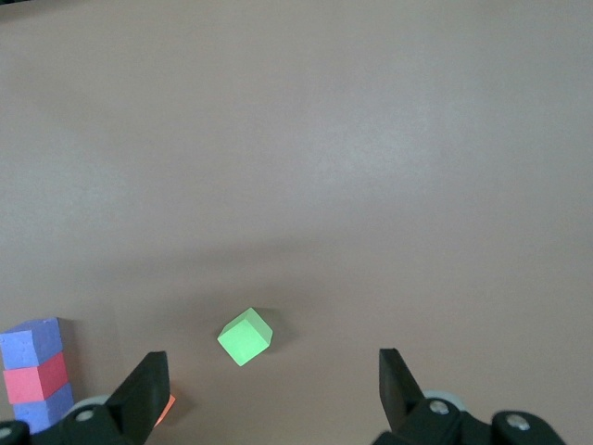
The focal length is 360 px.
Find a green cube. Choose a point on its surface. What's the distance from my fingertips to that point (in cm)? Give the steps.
Where the fingertips would meet: at (275, 354), depth ≈ 16.4 cm
Green cube: at (246, 336), depth ≈ 56.6 cm
Forward = object depth − fingertip depth = 56.6 − 16.4 = 40.2 cm
Right of the fingertips ≈ -7.3 cm
Down from the fingertips ≈ 11.9 cm
Straight-line distance = √(forward² + right² + down²) = √(40.2² + (-7.3)² + 11.9²) = 42.6 cm
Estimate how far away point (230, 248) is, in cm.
61.5
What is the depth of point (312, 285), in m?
0.615
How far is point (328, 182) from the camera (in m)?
0.597
